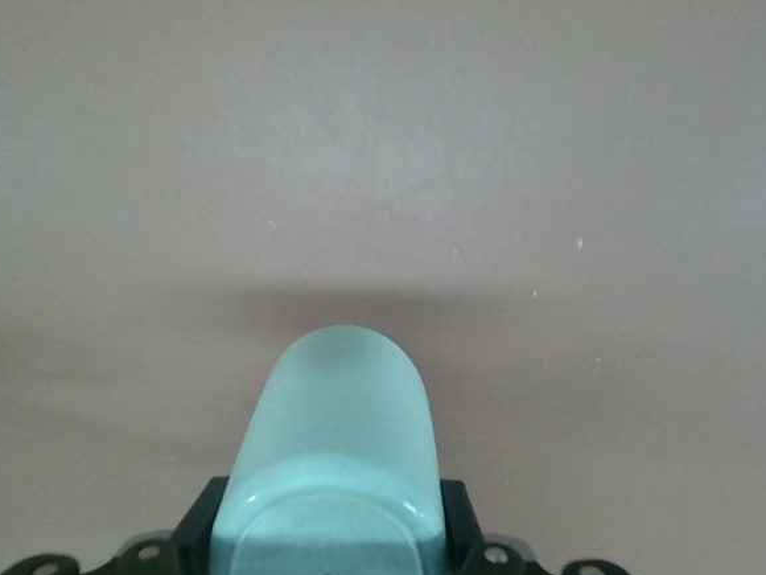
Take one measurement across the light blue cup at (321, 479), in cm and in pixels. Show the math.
Real size ≈ 5.1 cm
Endpoints: (230, 479), (437, 479)
Size in pixels = 437 − 230 = 207 px
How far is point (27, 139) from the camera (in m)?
0.314
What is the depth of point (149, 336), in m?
0.337
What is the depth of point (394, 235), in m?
0.328
